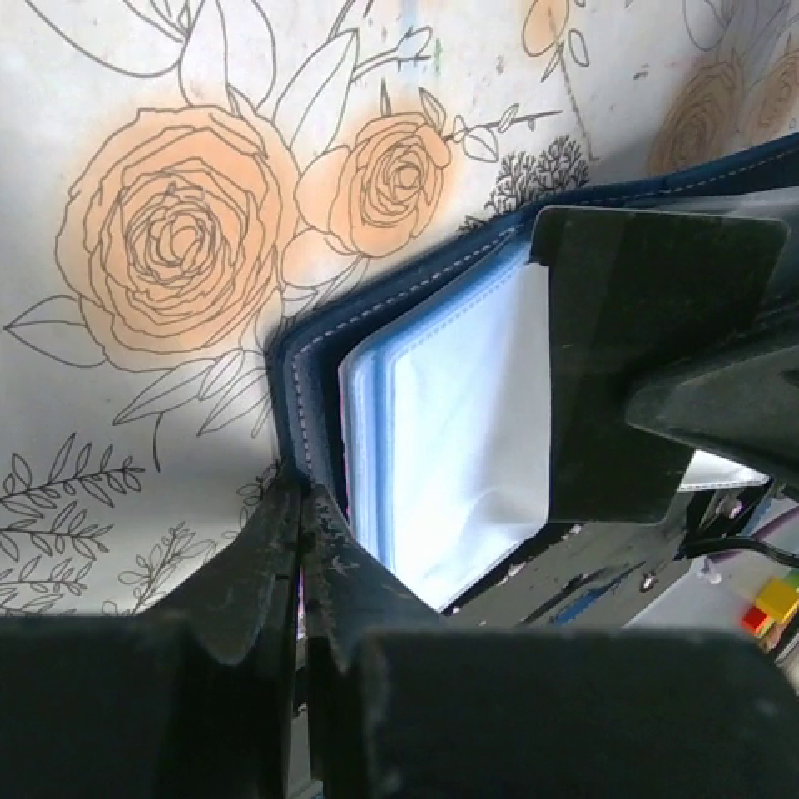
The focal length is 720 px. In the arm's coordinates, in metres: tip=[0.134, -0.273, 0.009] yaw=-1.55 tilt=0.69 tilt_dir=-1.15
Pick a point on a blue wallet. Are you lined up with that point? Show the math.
Blue wallet: pixel (789, 162)
Going straight down, the gripper lands at: (290, 492)
Gap right in the image ≈ 0.162 m
Gap up in the image ≈ 0.043 m
Image right, in the arm's axes = (cos(yaw), sin(yaw)) = (cos(-1.55), sin(-1.55)) = (0.021, -1.000)
Image up, in the arm's axes = (-sin(yaw), cos(yaw)) = (1.000, 0.021)
Move = gap right · image right + gap up · image up = 0.162 · (0.021, -1.000) + 0.043 · (1.000, 0.021) = (0.046, -0.161) m
New position = tip + move = (0.134, -0.273) + (0.046, -0.161) = (0.180, -0.434) m
Distance to move = √(0.046² + (-0.161)²) = 0.167 m
Lined up (within 0.02 m)? 0.167 ≥ 0.02, so no
